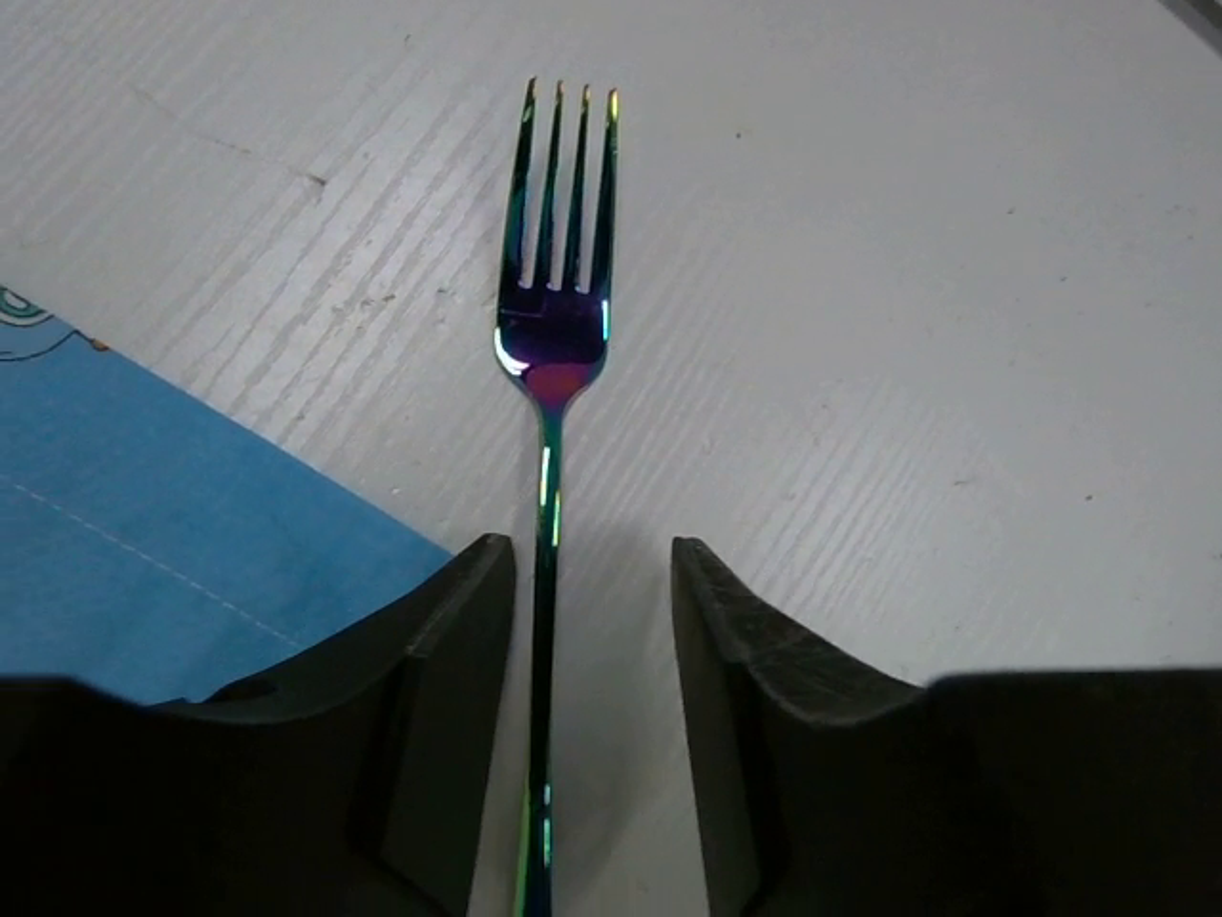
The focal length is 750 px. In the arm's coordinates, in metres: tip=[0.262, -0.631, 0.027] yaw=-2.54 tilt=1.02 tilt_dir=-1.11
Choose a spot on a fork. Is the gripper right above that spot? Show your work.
Fork: at (548, 339)
Going straight down, the gripper lands at: (583, 550)
Gap right in the picture: about -0.007 m
Gap up in the picture: about 0.044 m
Picture right, in the arm's axes = (cos(yaw), sin(yaw)) = (cos(-2.54), sin(-2.54)) = (-0.824, -0.566)
Picture up, in the arm's axes = (-sin(yaw), cos(yaw)) = (0.566, -0.824)
Move = gap right * picture right + gap up * picture up = -0.007 * (-0.824, -0.566) + 0.044 * (0.566, -0.824) = (0.031, -0.032) m
New position = tip + move = (0.262, -0.631) + (0.031, -0.032) = (0.293, -0.663) m
Distance to move = sqrt(0.031^2 + (-0.032)^2) = 0.045 m
Lined up (within 0.02 m)? 0.045 >= 0.02, so no
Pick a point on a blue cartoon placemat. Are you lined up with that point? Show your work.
Blue cartoon placemat: at (176, 554)
Going straight down, the gripper lands at: (583, 550)
Gap right in the picture: about -0.076 m
Gap up in the picture: about 0.000 m
Picture right, in the arm's axes = (cos(yaw), sin(yaw)) = (cos(-2.54), sin(-2.54)) = (-0.824, -0.566)
Picture up, in the arm's axes = (-sin(yaw), cos(yaw)) = (0.566, -0.824)
Move = gap right * picture right + gap up * picture up = -0.076 * (-0.824, -0.566) + 0.000 * (0.566, -0.824) = (0.063, 0.043) m
New position = tip + move = (0.262, -0.631) + (0.063, 0.043) = (0.325, -0.588) m
Distance to move = sqrt(0.063^2 + 0.043^2) = 0.076 m
Lined up (within 0.02 m)? 0.076 >= 0.02, so no
